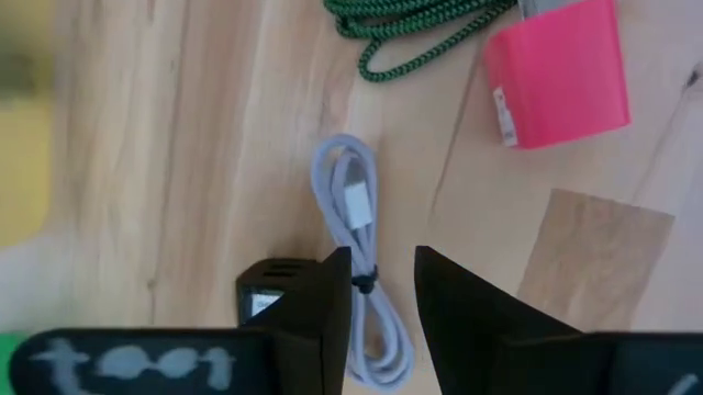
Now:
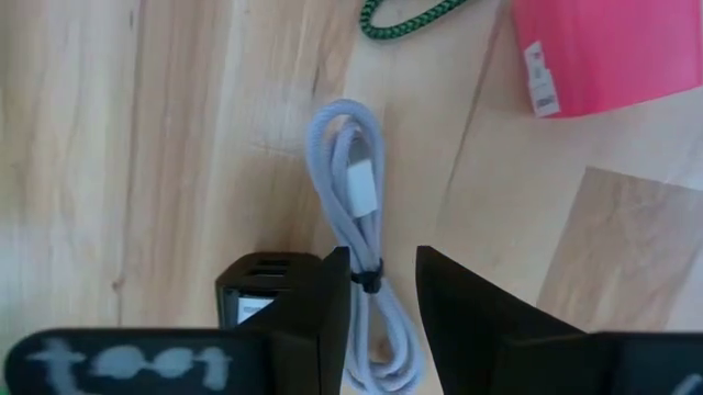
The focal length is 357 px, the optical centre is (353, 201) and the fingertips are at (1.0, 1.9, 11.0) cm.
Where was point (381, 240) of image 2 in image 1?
[375, 249]
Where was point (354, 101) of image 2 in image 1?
[351, 135]
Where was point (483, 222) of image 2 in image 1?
[465, 234]
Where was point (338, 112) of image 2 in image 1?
[338, 144]
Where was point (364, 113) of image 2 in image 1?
[358, 145]
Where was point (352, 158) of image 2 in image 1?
[349, 180]
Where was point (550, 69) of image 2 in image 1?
[510, 110]
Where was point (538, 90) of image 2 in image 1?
[505, 125]
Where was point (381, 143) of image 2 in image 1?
[374, 168]
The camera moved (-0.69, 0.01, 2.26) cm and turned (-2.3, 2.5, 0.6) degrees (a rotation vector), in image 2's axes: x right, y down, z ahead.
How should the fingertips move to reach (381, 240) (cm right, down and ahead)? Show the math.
Match in image 1: (375, 249)
Lens distortion: small
Without the rotation = (375, 249) rotated by (2.3, -2.5, -0.6) degrees = (360, 234)
Parallax in x = 360 − 381 = -21 px
Pixels from centre = 360 − 353 = 7 px
Depth = (focal length × move right − pixels from centre × move ahead) / parallax = (357 × (-0.69) − 7 × 2.26) / (-21) = (-246.33 − 15.82) / (-21) = -262.15 / (-21) = 12.5 cm
Right of the camera = (x − centre x) × depth / focal length = (381 − 353) × 12.5 / 357 = 1.0 cm
Down from the camera = (y − centre y) × depth / focal length = (240 − 201) × 12.5 / 357 = 1.4 cm
Offset = (right, down, depth) − fingertips = (1.0, 1.4, 12.5) − (1.0, 1.9, 11.0) = (0.0, -0.5, 1.5) cm
If I closed now, would that point be between the fingertips? no
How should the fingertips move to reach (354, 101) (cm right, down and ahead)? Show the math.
Match in image 1: (351, 135)
Lens distortion: small
Without the rotation = (351, 135) rotated by (2.3, -2.5, -0.6) degrees = (335, 120)
Parallax in x = 335 − 354 = -19 px
Pixels from centre = 335 − 353 = -18 px
Depth = (focal length × move right − pixels from centre × move ahead) / parallax = (357 × (-0.69) − (-18) × 2.26) / (-19) = (-246.33 − (-40.68)) / (-19) = -205.65 / (-19) = 10.8 cm
Right of the camera = (x − centre x) × depth / focal length = (354 − 353) × 10.8 / 357 = 0.0 cm
Down from the camera = (y − centre y) × depth / focal length = (101 − 201) × 10.8 / 357 = -3.0 cm
Offset = (right, down, depth) − fingertips = (0.0, -3.0, 10.8) − (1.0, 1.9, 11.0) = (-1.0, -4.9, -0.2) cm
If I closed now, would that point be between the fingertips? no
